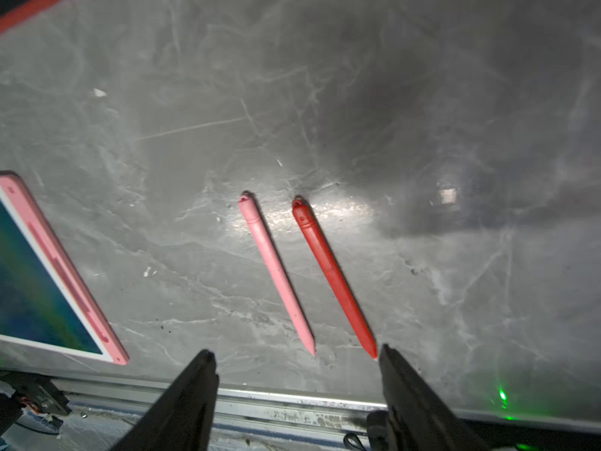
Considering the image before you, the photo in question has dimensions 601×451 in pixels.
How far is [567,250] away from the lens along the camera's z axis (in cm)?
12.2

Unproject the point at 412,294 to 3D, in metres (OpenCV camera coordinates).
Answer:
(0.063, 0.036, 0.148)

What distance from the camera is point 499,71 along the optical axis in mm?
97

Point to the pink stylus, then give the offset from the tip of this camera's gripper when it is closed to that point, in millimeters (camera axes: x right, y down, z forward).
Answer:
(275, 269), offset (-9, -25, 59)

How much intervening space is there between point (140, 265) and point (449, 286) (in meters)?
0.203

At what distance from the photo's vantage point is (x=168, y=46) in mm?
111

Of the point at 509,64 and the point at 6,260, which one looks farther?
the point at 6,260

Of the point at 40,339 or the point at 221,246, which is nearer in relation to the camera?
the point at 221,246

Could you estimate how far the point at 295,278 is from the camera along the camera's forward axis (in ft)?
0.521

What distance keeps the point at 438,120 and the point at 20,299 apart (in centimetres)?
37.9

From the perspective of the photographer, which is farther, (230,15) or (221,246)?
(221,246)

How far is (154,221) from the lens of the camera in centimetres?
15.9

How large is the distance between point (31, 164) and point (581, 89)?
0.288 m

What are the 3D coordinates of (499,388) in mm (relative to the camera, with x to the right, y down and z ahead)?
(123, 95, 168)

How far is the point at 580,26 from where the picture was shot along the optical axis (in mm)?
89

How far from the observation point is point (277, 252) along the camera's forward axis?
153 mm

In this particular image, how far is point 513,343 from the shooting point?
151 mm

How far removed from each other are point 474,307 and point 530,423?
0.332 feet
